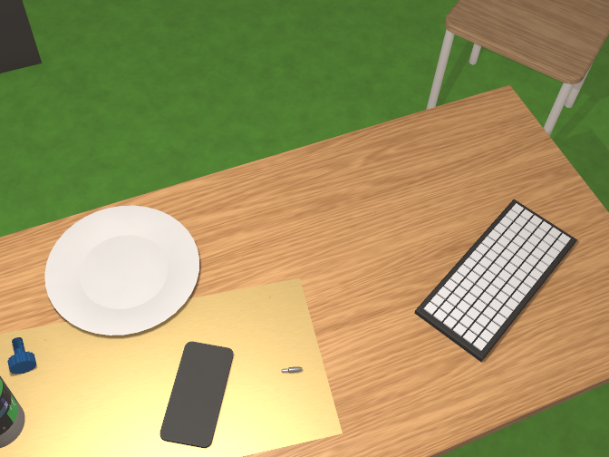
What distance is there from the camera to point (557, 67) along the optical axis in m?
2.22

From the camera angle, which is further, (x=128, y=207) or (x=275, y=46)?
(x=275, y=46)

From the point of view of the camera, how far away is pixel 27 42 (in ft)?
8.77

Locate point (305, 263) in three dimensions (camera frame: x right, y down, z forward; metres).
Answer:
(0.002, 0.058, 1.304)

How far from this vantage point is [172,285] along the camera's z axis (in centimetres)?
125.8

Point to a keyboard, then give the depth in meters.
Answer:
(496, 279), 1.282 meters

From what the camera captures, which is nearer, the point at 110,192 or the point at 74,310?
the point at 74,310

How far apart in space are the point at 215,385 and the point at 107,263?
0.28 meters

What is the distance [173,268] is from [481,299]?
19.84 inches

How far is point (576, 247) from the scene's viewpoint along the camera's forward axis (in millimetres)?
1347

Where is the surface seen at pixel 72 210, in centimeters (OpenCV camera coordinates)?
(-71.8, -5.5, 242.1)

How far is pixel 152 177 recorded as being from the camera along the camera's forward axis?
250.8 centimetres

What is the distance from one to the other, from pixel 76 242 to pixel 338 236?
0.44 meters

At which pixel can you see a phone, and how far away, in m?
[197,394], 1.157 m

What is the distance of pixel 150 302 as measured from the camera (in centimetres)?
124.3

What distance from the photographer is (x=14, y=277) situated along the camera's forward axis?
49.80 inches

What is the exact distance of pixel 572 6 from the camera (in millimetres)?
2372

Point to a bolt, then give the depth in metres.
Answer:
[21,358], 1.145 metres

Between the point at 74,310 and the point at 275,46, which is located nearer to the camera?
the point at 74,310

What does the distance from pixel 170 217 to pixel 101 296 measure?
0.579ft
